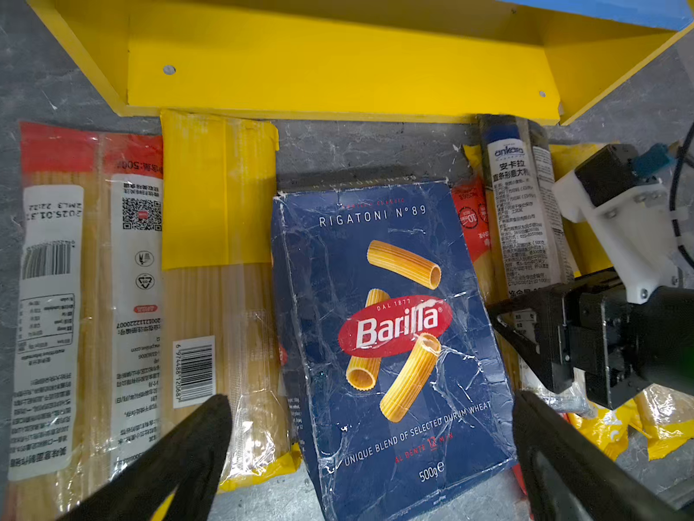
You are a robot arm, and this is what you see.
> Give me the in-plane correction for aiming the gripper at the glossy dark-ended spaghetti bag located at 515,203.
138 mm right / 2 mm up
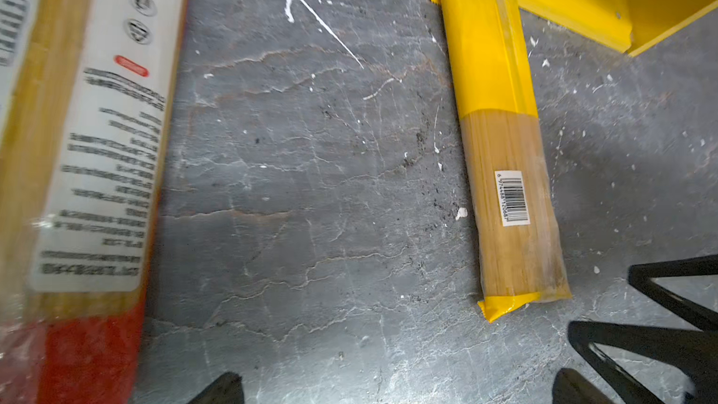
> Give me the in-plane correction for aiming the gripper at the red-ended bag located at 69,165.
134 mm left / 46 mm up
